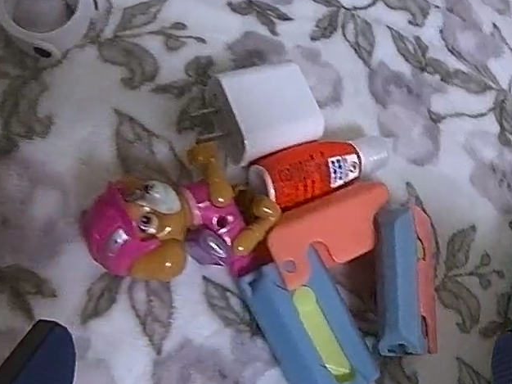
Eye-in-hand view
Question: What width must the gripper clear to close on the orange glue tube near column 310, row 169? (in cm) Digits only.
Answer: 2.5

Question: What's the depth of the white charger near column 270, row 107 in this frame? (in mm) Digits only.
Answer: 222

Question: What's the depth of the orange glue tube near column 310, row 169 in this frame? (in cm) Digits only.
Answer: 22.4

